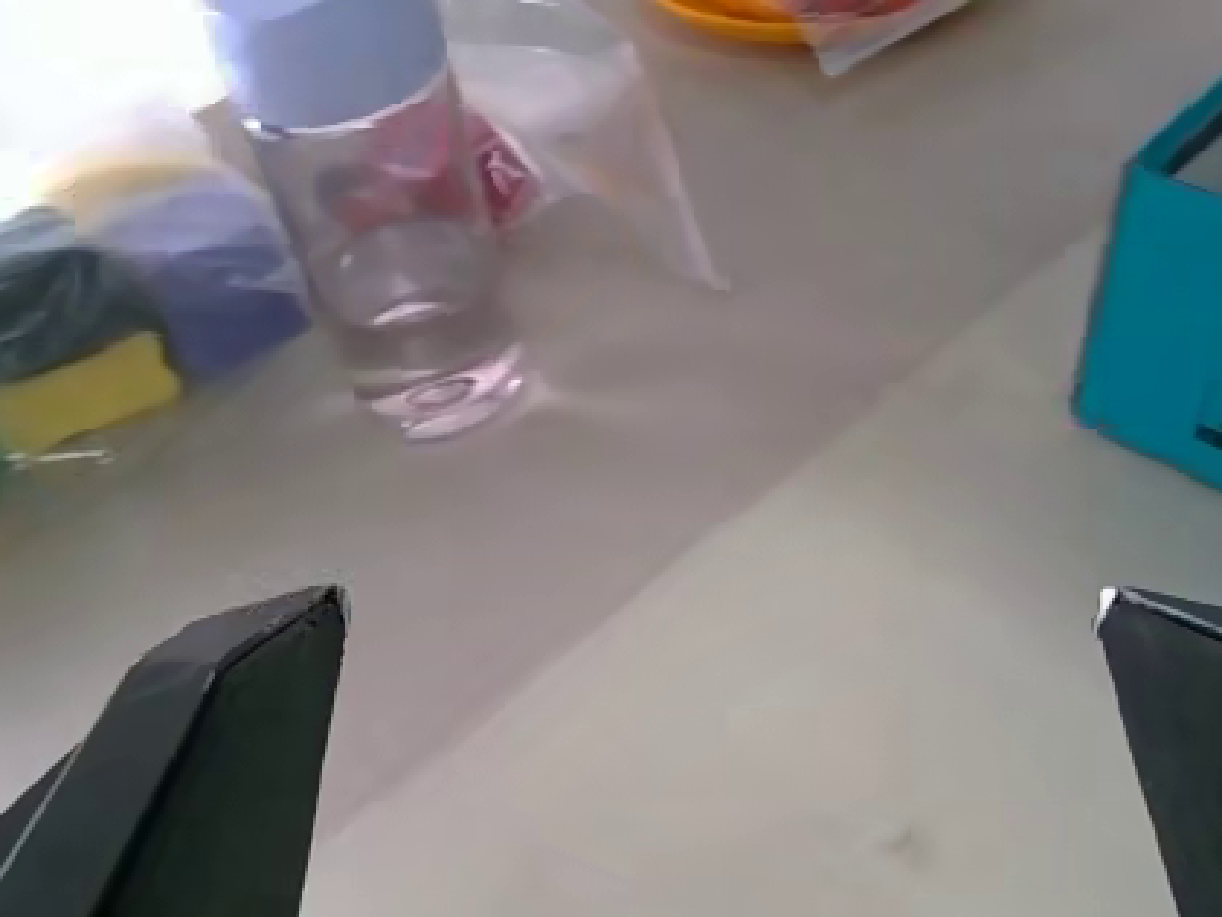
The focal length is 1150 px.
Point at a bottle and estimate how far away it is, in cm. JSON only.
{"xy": [326, 33], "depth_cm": 24.9}
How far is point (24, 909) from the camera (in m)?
0.06
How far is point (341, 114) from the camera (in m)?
0.27
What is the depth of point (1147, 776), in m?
0.10
